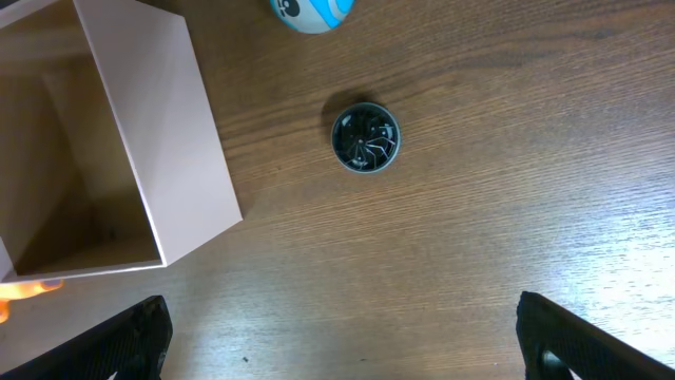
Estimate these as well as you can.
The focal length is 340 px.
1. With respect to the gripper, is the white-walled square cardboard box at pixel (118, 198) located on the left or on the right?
left
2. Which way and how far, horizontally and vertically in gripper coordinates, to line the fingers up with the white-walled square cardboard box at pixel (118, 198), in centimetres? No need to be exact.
left: 23 centimeters and down: 9 centimeters
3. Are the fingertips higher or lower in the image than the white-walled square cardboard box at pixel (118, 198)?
lower
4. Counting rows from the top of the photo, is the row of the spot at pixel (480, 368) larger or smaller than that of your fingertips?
larger
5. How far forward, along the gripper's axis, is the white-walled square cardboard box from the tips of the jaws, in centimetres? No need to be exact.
25 centimeters
